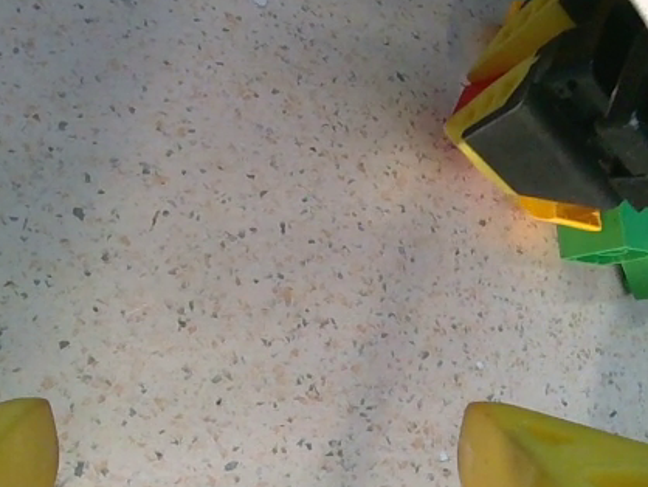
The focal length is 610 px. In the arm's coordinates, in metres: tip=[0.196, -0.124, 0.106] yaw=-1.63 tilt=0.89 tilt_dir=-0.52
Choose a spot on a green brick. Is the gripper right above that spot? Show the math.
Green brick: at (631, 234)
Where the gripper would land: (96, 413)
Error right in the image: about 0.222 m
Error up in the image: about 0.075 m
Image right, in the arm's axes = (cos(yaw), sin(yaw)) = (cos(-1.63), sin(-1.63)) = (-0.059, -0.998)
Image up, in the arm's axes = (-sin(yaw), cos(yaw)) = (0.998, -0.059)
Move = error right * image right + error up * image up = 0.222 * (-0.059, -0.998) + 0.075 * (0.998, -0.059) = (0.062, -0.226) m
Target = tip + move = (0.196, -0.124) + (0.062, -0.226) = (0.258, -0.350) m
Length of the move = sqrt(0.062^2 + (-0.226)^2) = 0.234 m
Lined up (within 0.02 m)? 0.234 >= 0.02, so no
